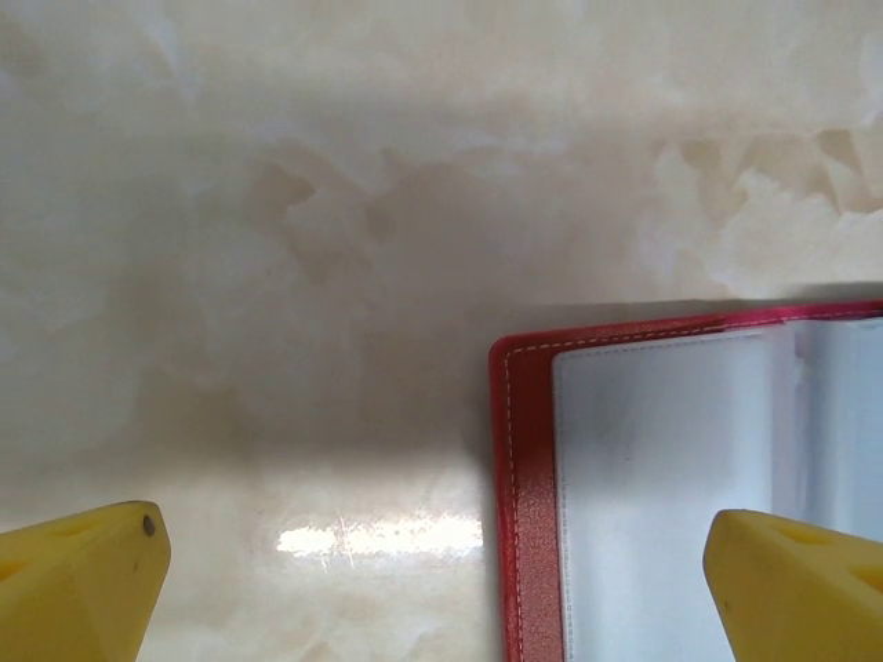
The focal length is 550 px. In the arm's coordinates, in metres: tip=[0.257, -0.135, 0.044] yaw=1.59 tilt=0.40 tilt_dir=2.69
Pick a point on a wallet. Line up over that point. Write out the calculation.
Wallet: at (642, 428)
Where the gripper would land: (410, 468)
Error right in the picture: about 0.057 m
Error up in the picture: about 0.008 m
Picture right, in the arm's axes = (cos(yaw), sin(yaw)) = (cos(1.59), sin(1.59)) = (-0.019, 1.000)
Picture up, in the arm's axes = (-sin(yaw), cos(yaw)) = (-1.000, -0.019)
Move = error right * picture right + error up * picture up = 0.057 * (-0.019, 1.000) + 0.008 * (-1.000, -0.019) = (-0.009, 0.057) m
Goal = tip + move = (0.257, -0.135) + (-0.009, 0.057) = (0.248, -0.078) m
Distance to move = sqrt((-0.009)^2 + 0.057^2) = 0.058 m
Lined up before the move (within 0.02 m)? 0.058 >= 0.02, so no
